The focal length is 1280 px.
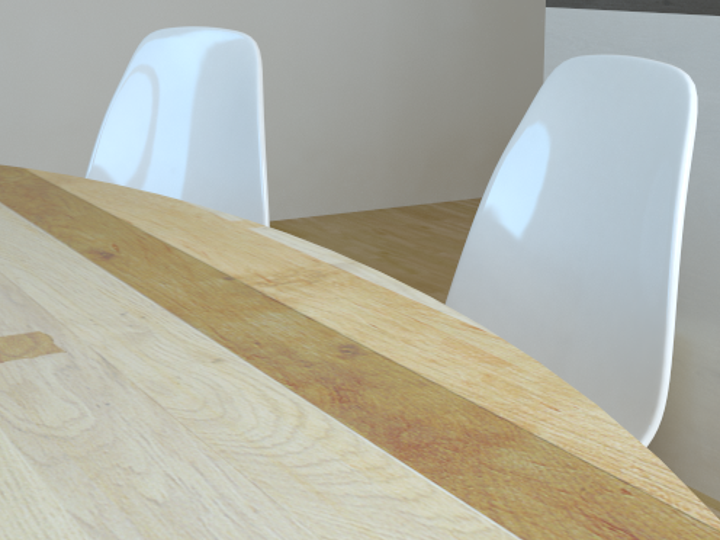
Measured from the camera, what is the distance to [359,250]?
455 cm

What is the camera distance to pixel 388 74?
5.17 m

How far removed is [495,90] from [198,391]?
4690 millimetres

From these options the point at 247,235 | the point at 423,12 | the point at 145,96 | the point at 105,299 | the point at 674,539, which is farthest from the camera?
the point at 423,12

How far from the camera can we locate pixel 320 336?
101cm

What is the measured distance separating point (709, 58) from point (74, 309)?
160 centimetres

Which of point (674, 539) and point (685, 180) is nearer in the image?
point (674, 539)

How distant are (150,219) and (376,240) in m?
3.27

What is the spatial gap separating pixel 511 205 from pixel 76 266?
64cm

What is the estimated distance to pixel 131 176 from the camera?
227 centimetres

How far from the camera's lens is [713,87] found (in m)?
2.36

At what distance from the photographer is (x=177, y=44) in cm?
224

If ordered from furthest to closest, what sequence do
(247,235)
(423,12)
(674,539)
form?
(423,12) > (247,235) > (674,539)

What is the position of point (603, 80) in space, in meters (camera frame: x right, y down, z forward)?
(0.30, -0.23, 1.57)

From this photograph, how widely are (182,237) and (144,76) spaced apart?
973 mm

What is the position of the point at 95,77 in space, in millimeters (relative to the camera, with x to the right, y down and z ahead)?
(-952, -691, 4570)

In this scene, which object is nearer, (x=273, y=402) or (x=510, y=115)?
(x=273, y=402)

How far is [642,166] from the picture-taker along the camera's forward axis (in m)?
1.50

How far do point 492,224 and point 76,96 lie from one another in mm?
3148

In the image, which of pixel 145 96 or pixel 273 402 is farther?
pixel 145 96

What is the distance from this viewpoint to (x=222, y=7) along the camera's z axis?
4756mm

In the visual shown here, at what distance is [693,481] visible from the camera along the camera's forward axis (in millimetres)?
2536

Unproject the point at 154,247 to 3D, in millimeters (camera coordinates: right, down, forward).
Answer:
(-212, -23, 1319)
